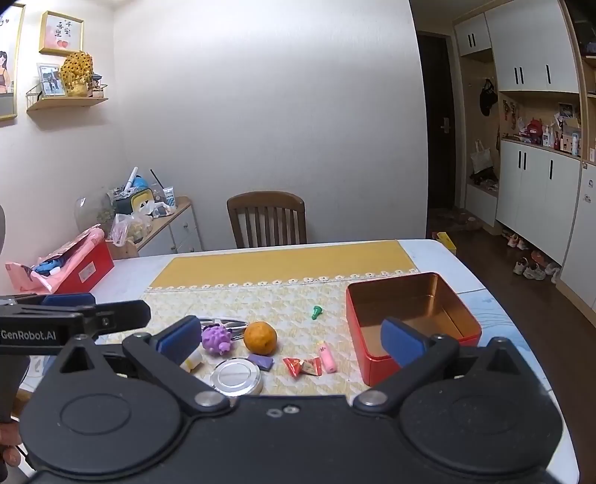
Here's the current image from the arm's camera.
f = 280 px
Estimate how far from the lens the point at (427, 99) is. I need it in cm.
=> 246
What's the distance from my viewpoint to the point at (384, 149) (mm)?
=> 1297
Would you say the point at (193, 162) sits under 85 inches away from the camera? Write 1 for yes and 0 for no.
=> 1
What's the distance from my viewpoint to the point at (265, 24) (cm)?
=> 102
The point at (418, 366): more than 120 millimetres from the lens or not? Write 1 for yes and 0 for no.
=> 0
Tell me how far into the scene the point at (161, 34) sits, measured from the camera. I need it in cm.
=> 102
